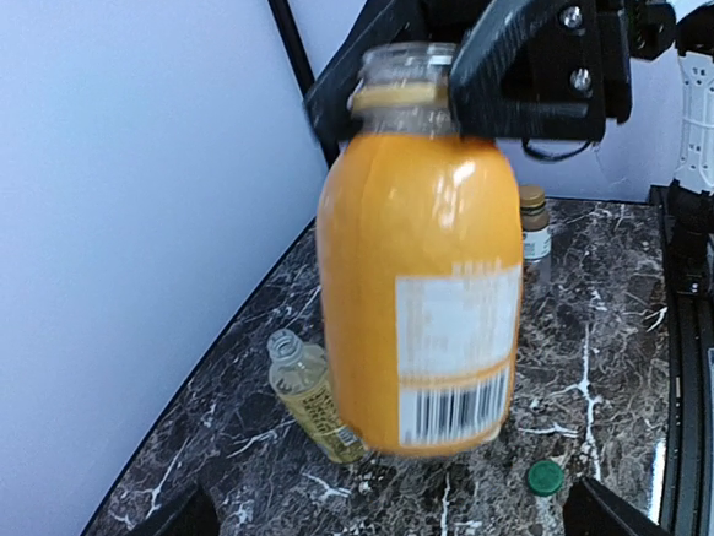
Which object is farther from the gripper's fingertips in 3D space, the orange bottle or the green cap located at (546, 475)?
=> green cap
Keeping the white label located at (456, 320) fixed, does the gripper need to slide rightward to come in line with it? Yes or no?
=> yes
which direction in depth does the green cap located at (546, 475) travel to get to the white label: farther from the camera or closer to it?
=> closer
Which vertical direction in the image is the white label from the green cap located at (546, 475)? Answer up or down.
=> up
